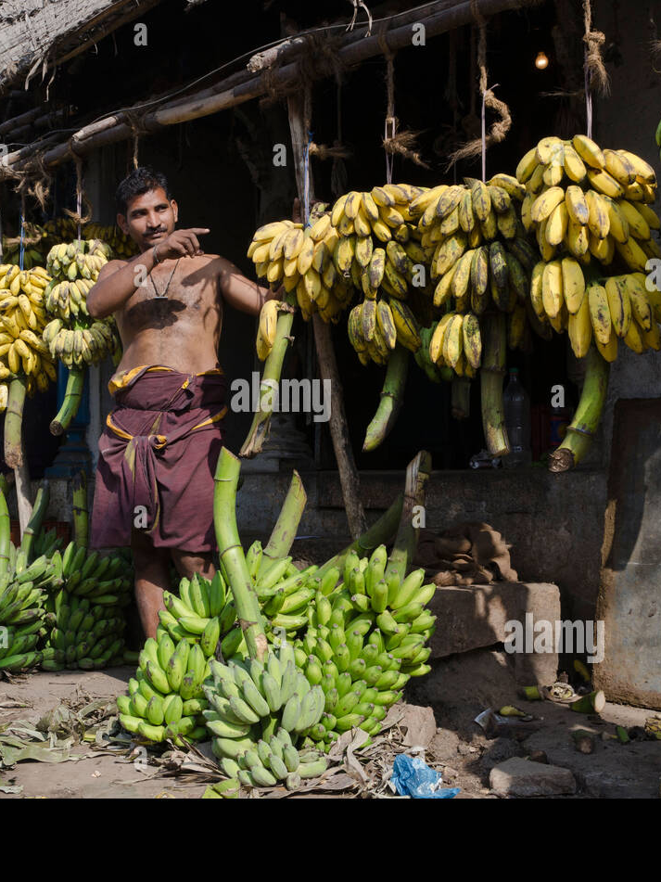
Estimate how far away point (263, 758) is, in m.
2.947
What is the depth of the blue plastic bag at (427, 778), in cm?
281.4
